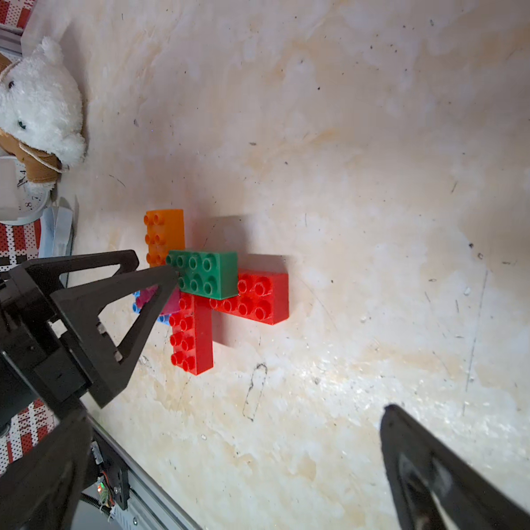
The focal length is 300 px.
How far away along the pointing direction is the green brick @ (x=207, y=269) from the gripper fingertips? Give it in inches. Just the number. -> 5.0
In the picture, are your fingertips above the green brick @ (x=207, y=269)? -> no
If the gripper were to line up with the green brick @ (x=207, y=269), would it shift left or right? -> left
